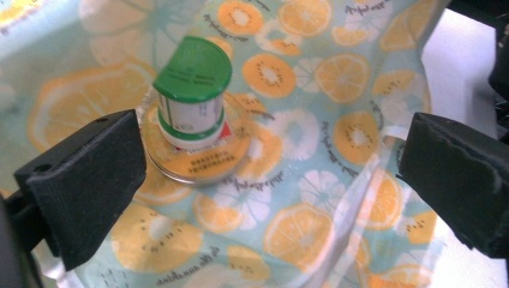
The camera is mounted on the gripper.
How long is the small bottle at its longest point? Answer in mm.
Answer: Roughly 63 mm at its longest.
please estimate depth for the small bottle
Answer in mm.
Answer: Somewhere near 124 mm.
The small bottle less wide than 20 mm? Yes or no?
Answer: No.
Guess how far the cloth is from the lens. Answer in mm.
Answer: The cloth sits about 174 mm away.
